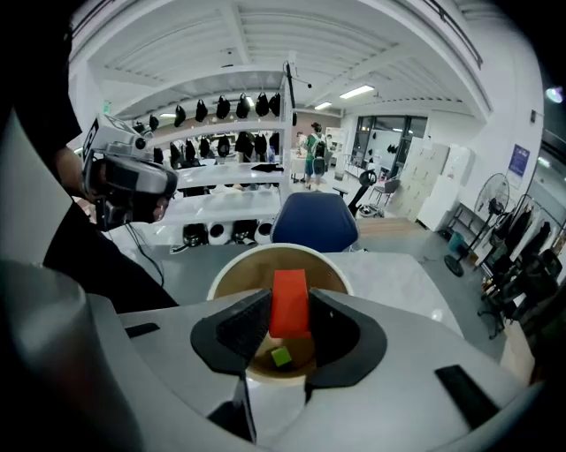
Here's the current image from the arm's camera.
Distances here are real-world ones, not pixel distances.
**How far is the spot at pixel (221,245) from the spot at pixel (244,267)? Roughly is fine.**
About 1407 mm

**The spot at pixel (265,245) and the spot at pixel (370,234): distance? Roughly is fine.**
About 2101 mm

**Identify the one closer to the camera: the spot at pixel (370,234) or the spot at pixel (409,201).**
The spot at pixel (370,234)

**what is distance of the spot at pixel (221,245) to the camera
Roughly is fine.**
About 1405 mm

**Tell me if the spot at pixel (371,278) is nearer to the camera than 250 mm. Yes or no?**
No

